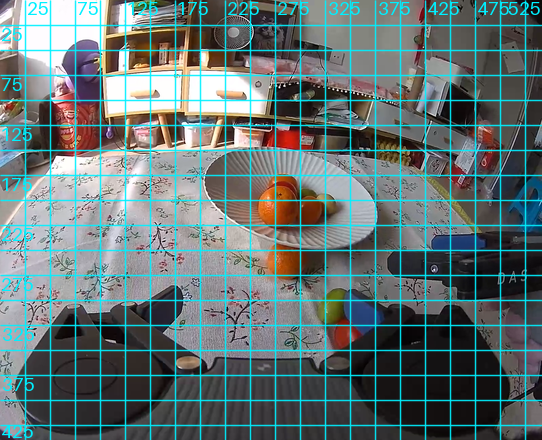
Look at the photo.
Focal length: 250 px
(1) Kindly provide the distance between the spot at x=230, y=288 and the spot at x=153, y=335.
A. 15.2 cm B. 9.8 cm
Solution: A.
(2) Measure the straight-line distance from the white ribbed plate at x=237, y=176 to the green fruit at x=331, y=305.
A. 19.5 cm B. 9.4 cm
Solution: A.
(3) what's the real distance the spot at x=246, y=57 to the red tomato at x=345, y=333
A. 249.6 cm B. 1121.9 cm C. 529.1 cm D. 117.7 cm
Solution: D.
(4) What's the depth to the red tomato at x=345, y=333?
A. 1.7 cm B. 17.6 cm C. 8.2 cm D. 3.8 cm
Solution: B.
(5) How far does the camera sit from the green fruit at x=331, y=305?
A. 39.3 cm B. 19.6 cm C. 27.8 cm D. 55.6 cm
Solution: B.
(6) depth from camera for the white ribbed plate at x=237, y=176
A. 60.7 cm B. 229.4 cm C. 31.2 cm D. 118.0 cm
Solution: C.
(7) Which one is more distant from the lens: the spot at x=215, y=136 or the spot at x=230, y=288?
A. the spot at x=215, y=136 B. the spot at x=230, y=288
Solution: A.
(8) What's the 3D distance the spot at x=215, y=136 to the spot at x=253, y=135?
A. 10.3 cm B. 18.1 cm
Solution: B.
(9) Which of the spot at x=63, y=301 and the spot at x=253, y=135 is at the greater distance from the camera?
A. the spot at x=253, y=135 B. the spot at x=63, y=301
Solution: A.
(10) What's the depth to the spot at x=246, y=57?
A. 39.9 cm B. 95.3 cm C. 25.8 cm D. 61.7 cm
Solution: B.
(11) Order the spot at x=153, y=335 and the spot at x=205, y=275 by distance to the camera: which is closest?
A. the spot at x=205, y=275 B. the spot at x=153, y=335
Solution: B.
